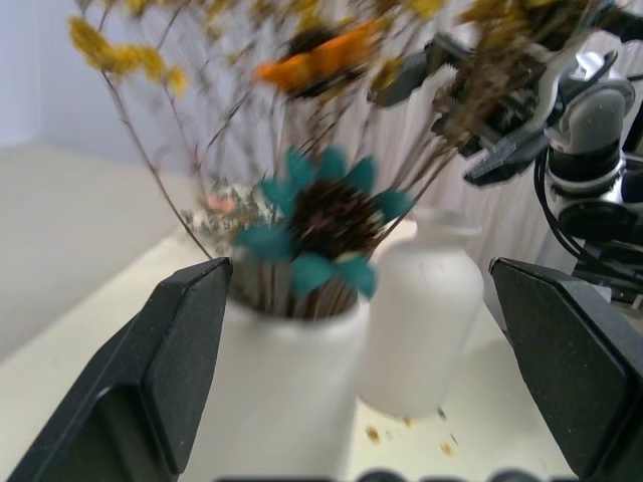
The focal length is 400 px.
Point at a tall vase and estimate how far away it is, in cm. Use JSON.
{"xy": [427, 301], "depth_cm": 24.2}
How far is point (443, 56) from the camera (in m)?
0.228
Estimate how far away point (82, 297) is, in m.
0.333
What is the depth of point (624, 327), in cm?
6.6
